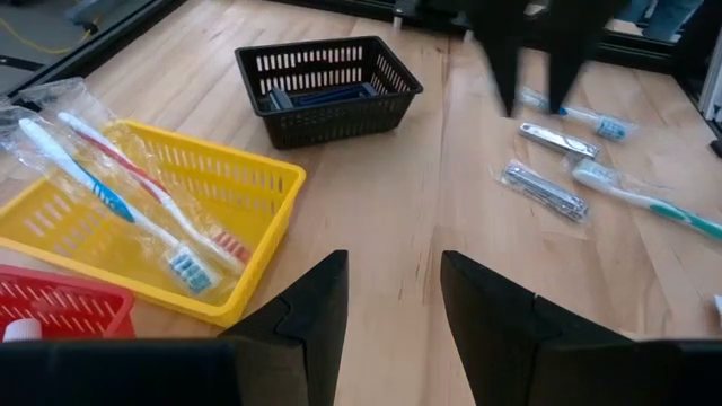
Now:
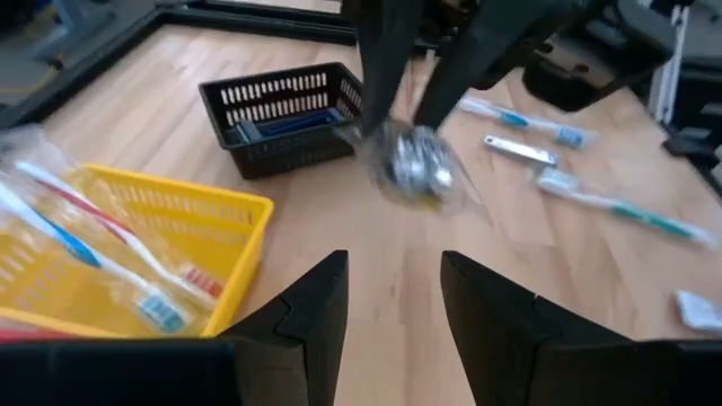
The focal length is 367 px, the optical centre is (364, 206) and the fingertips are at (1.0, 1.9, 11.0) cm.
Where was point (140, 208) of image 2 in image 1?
[173, 167]
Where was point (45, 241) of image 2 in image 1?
[83, 192]
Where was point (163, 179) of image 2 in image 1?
[197, 141]
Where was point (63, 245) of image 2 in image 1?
[99, 197]
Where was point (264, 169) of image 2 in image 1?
[296, 140]
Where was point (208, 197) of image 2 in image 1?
[240, 162]
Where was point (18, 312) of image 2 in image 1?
[57, 257]
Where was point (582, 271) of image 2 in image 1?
[614, 266]
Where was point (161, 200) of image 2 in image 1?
[194, 161]
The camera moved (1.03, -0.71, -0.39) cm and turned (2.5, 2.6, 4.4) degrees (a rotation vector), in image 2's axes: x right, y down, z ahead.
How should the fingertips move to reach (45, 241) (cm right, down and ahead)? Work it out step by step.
In image 1: (83, 192)
Lens distortion: small
With the camera's turn undone = (83, 192) rotated by (-2.5, -2.6, -4.4) degrees = (56, 231)
Disparity in x = 56 - 45 = 11 px
Pixels from centre = 56 - 364 = -308 px
Depth = (focal length * move right - pixels from centre * move ahead) / disparity = (367 * 1.03 - (-308) * (-0.39)) / 11 = (378.01 - 120.12) / 11 = 257.89 / 11 = 23.4 cm
Right of the camera: about -20.6 cm
Down from the camera: about 2.3 cm
Offset = (right, down, depth) - fingertips = (-20.6, 2.3, 23.4) - (1.0, 1.9, 11.0) = (-21.6, 0.4, 12.4) cm
Between the fingers? no
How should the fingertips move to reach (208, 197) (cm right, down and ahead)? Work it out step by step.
In image 1: (240, 162)
Lens distortion: small, but there's too little parallax to triangulate reliably
Depth: about 25.9 cm
Right of the camera = (x - centre x) * depth / focal length = (208 - 364) * 25.9 / 367 = -11.0 cm
Down from the camera = (y - centre y) * depth / focal length = (197 - 206) * 25.9 / 367 = -0.6 cm
Offset = (right, down, depth) - fingertips = (-11.0, -0.6, 25.9) - (1.0, 1.9, 11.0) = (-12.0, -2.5, 14.9) cm
Between the fingers? no
